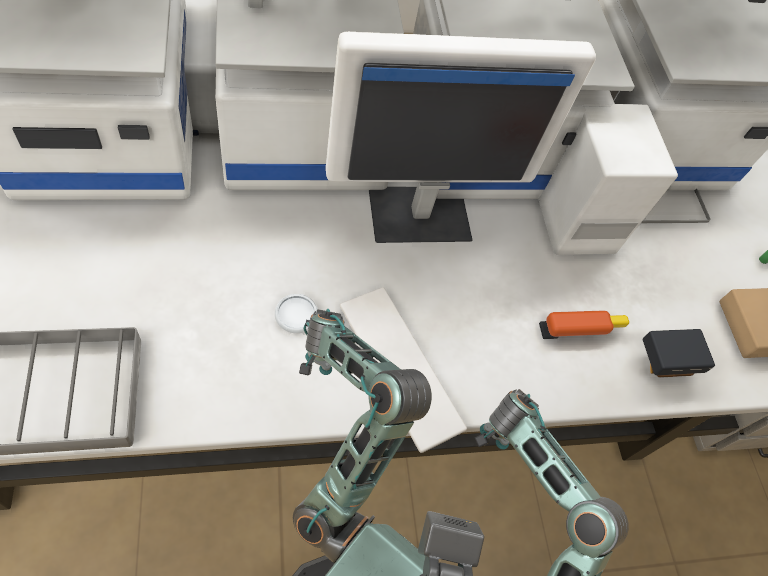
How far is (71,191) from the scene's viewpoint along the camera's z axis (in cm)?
206.9

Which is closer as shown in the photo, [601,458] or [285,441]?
[285,441]

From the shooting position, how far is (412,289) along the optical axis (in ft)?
6.948

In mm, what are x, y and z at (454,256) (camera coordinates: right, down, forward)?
(237, -106, 2207)

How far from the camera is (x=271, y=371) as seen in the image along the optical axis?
190.7cm

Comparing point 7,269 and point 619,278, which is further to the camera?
point 619,278

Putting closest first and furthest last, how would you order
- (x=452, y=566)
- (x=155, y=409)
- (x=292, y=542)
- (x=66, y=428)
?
(x=452, y=566)
(x=66, y=428)
(x=155, y=409)
(x=292, y=542)

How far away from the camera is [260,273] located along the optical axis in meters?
2.069

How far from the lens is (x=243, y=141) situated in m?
2.020

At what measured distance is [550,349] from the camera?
81.73 inches

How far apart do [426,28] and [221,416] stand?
55.63 inches

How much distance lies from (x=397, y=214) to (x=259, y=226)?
0.469m

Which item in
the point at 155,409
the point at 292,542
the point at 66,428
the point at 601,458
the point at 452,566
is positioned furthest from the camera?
the point at 601,458

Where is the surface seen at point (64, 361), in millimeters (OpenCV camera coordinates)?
(-893, 205, 1837)

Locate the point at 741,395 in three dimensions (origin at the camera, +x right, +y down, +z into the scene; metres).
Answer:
(1.135, 0.341, 2.088)

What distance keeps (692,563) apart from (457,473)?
97.0cm

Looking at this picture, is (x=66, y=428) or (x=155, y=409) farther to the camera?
(x=155, y=409)

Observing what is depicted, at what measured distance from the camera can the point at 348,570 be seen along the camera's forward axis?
1264mm

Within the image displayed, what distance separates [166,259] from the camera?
2047mm

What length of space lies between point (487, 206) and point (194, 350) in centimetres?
111.8

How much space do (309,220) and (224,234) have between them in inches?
11.08

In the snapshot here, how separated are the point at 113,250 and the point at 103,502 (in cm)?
96.6

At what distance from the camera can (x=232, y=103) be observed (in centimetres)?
188.3
